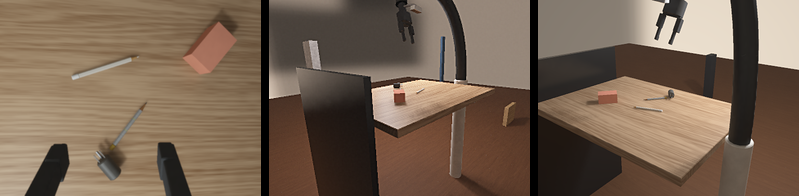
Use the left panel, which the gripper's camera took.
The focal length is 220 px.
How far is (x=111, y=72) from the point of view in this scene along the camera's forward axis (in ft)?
1.391

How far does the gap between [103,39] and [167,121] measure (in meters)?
0.202

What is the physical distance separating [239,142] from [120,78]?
28.8 cm

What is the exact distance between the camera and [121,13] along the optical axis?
425mm

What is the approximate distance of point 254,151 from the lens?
479mm

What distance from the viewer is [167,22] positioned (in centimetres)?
44.1

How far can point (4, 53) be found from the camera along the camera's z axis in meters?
0.392

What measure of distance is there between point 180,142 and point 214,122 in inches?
3.28

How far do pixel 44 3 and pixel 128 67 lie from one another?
0.190 m

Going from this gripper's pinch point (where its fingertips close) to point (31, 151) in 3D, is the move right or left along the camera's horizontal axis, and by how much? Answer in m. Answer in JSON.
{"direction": "left", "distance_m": 0.167}

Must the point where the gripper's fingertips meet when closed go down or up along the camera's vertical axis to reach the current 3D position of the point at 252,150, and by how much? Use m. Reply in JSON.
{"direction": "down", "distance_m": 0.075}

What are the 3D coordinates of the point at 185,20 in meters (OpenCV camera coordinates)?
(0.110, -0.155, 0.447)

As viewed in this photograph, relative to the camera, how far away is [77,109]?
1.362 feet

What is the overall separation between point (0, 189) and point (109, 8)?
1.263ft

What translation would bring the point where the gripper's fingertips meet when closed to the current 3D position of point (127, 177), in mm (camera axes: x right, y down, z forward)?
(5, 117, 282)

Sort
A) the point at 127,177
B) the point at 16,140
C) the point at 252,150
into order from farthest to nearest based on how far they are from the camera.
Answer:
1. the point at 252,150
2. the point at 127,177
3. the point at 16,140

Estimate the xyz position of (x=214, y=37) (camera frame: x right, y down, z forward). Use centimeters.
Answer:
(15.6, -11.1, 41.2)

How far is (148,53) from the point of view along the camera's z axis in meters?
0.435

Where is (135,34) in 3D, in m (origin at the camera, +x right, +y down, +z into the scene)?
(0.010, -0.123, 0.430)

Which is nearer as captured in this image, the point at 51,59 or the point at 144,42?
the point at 51,59

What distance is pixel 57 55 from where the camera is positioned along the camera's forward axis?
1.335 ft

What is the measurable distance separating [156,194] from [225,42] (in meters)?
0.324

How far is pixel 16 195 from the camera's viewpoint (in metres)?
0.400

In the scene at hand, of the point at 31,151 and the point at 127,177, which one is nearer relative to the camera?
the point at 31,151

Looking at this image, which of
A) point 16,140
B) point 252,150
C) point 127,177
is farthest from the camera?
point 252,150

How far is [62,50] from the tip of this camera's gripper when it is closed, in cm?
30.7

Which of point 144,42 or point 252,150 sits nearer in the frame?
point 144,42
